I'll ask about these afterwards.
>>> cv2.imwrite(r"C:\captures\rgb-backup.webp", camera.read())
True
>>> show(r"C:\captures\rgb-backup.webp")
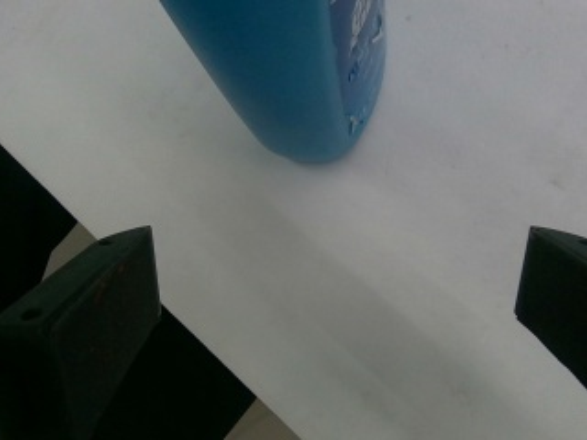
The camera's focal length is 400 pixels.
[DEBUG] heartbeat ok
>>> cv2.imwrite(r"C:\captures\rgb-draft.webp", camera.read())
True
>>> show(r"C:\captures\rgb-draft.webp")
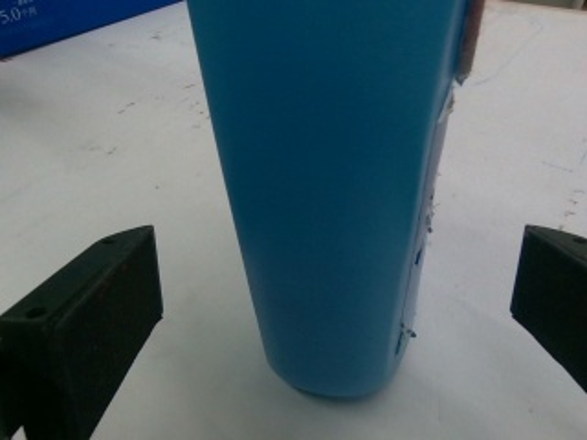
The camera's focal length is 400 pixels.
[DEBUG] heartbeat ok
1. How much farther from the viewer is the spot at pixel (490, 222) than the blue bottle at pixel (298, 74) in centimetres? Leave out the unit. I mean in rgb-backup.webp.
5.7
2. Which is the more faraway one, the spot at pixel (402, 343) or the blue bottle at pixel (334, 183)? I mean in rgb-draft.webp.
spot at pixel (402, 343)
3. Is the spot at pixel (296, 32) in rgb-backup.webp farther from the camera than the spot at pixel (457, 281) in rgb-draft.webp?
No
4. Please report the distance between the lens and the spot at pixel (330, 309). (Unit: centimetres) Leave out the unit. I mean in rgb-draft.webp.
8.6
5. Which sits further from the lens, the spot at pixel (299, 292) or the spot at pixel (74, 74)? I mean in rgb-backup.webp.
spot at pixel (74, 74)
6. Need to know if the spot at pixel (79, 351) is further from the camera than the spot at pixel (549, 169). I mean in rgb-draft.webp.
No
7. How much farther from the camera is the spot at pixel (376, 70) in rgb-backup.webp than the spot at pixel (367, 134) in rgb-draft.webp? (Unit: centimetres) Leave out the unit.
8.8
